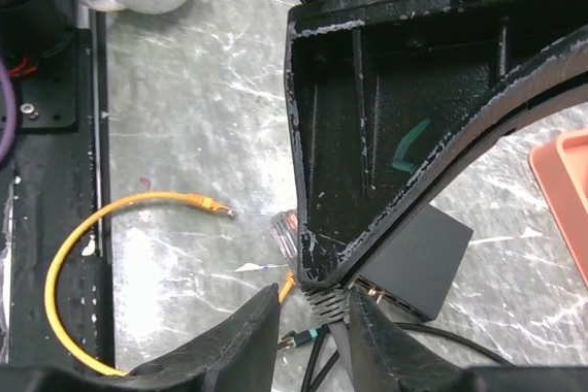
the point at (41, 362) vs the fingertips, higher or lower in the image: lower
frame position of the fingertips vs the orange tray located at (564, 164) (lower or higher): lower
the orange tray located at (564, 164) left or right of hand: right
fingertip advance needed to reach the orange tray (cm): 26.0
